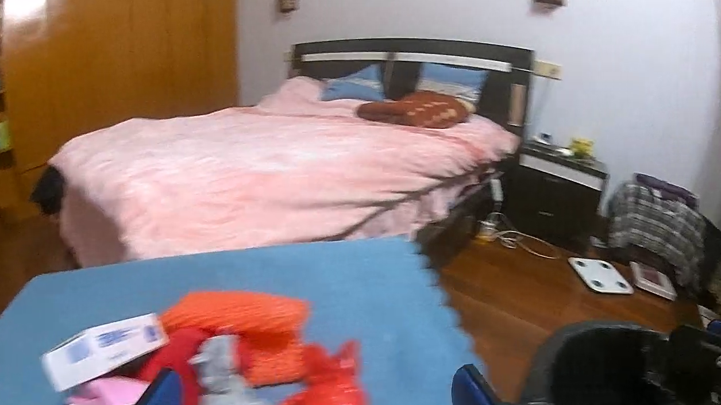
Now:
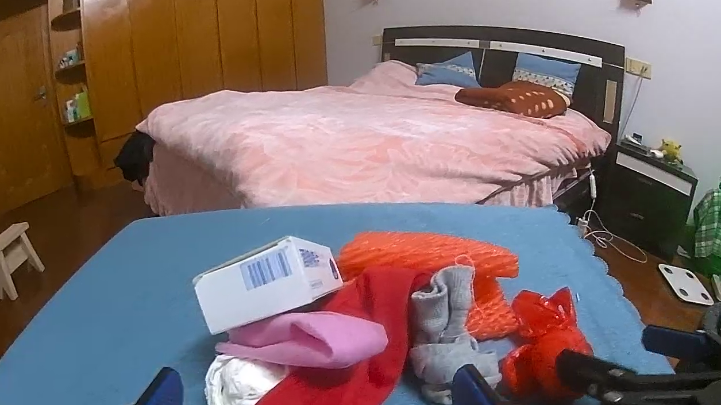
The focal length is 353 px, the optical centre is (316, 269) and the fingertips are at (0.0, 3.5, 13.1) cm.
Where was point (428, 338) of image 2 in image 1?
[206, 390]
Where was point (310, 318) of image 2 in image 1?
[101, 386]
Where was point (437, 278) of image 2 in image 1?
[206, 346]
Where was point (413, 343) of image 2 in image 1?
[201, 393]
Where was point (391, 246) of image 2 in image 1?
[198, 309]
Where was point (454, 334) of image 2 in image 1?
[225, 386]
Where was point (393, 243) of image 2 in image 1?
[200, 306]
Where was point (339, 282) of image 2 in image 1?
[157, 342]
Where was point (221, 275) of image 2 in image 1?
[54, 357]
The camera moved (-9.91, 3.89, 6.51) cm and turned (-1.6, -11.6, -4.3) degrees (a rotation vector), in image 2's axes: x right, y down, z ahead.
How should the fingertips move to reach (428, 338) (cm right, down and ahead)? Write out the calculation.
In image 1: (206, 390)
Lens distortion: too large to triangulate
Depth ≈ 19.0 cm
Right of the camera ≈ 6.3 cm
Down from the camera ≈ 3.9 cm
From the fingertips = (right, down, depth) − fingertips = (6.3, 3.9, 19.0) − (0.0, 3.5, 13.1) = (6.3, 0.4, 5.9) cm
Between the fingers? no
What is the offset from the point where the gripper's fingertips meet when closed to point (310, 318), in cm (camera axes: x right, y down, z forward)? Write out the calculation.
In image 1: (101, 386)
Lens distortion: too large to triangulate
Depth ≈ 14.7 cm
Right of the camera = (x − centre x) × depth / focal length = (310 − 316) × 14.7 / 353 = -0.2 cm
Down from the camera = (y − centre y) × depth / focal length = (318 − 269) × 14.7 / 353 = 2.0 cm
From the fingertips = (right, down, depth) − fingertips = (-0.2, 2.0, 14.7) − (0.0, 3.5, 13.1) = (-0.2, -1.5, 1.6) cm
Between the fingers? no
